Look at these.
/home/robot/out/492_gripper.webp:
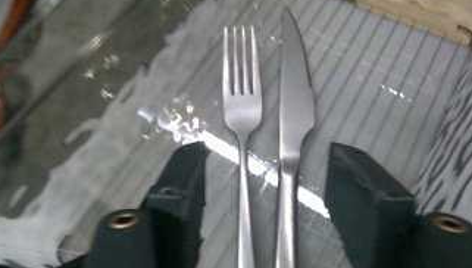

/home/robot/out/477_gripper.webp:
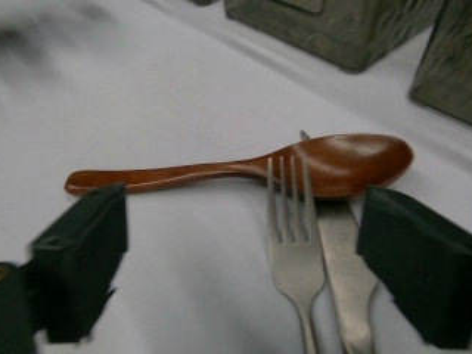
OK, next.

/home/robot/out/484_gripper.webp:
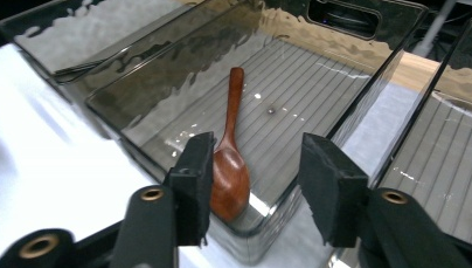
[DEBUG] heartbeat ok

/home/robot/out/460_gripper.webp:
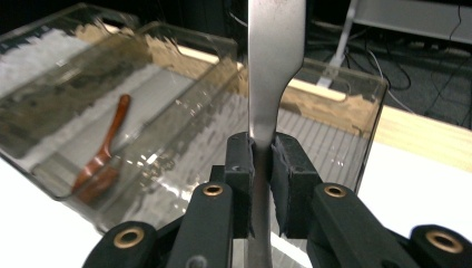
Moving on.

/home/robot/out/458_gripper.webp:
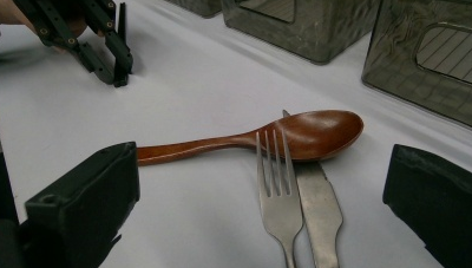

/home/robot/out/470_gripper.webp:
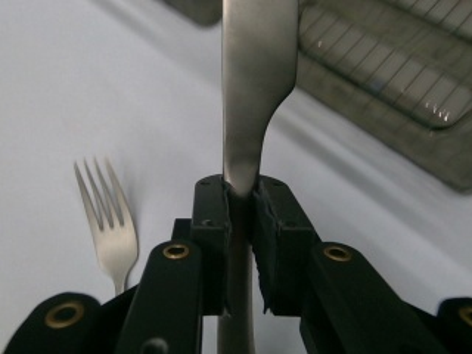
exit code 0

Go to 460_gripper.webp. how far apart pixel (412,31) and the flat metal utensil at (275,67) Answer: approximately 1.633 m
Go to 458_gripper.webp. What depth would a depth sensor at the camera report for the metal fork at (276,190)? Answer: approximately 0.160 m
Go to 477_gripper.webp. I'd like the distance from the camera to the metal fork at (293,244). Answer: approximately 0.152 m
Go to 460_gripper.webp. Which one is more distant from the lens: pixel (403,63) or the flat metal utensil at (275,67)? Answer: pixel (403,63)
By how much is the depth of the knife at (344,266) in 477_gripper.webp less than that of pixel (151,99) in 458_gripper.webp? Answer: 0.097 m
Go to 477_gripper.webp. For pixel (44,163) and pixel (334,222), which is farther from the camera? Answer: pixel (44,163)
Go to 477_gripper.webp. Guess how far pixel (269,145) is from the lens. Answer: approximately 0.194 m
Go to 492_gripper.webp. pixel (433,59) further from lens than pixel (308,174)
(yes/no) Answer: yes
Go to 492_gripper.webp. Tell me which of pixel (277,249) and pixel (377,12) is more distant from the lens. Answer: pixel (377,12)
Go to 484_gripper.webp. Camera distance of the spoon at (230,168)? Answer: approximately 0.201 m
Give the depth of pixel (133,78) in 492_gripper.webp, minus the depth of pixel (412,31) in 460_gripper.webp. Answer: -1.137 m
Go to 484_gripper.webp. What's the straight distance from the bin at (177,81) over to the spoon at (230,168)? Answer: approximately 0.104 m
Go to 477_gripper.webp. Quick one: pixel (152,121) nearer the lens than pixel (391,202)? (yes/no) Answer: no
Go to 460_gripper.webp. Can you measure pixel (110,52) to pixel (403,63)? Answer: approximately 1.693 m
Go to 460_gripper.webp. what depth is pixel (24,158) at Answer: approximately 0.307 m
